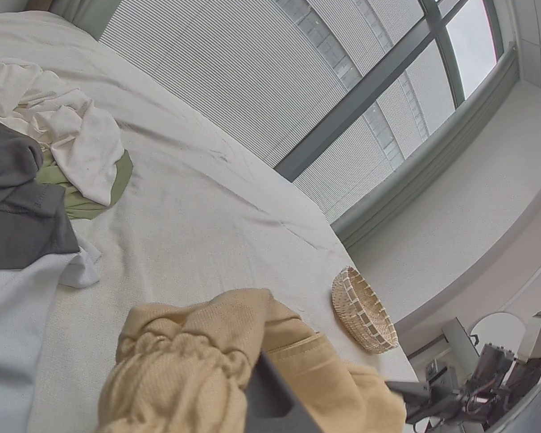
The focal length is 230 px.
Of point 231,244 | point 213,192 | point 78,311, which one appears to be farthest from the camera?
point 213,192

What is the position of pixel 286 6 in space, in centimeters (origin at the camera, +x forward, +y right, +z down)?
(95.0, 14.0, -108.4)

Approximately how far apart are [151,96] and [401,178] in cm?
181.3

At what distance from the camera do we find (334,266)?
91.0cm

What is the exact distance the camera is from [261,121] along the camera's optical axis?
4.366 ft

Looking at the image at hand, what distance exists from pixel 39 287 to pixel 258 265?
14.65 inches

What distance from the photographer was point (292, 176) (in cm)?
152.4

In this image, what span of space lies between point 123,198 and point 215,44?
1.072m

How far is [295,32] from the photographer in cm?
105.6

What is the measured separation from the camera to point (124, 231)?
0.822 ft

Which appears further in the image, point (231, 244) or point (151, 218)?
point (231, 244)

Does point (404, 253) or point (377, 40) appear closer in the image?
point (377, 40)

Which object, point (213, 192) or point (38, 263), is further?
point (213, 192)

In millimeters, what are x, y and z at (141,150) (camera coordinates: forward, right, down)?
(390, -247, -131)

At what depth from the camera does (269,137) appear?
1.412 metres

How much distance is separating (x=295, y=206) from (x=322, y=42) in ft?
3.178

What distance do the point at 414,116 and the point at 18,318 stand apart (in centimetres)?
211.4

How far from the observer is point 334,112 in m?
1.441

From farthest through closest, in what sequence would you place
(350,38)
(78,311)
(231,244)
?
1. (350,38)
2. (231,244)
3. (78,311)

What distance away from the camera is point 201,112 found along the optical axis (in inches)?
45.34

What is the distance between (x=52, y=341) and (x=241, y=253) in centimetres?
33.8

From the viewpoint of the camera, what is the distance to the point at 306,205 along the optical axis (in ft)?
4.390

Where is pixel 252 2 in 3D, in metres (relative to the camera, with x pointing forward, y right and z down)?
(0.886, -0.033, -1.061)
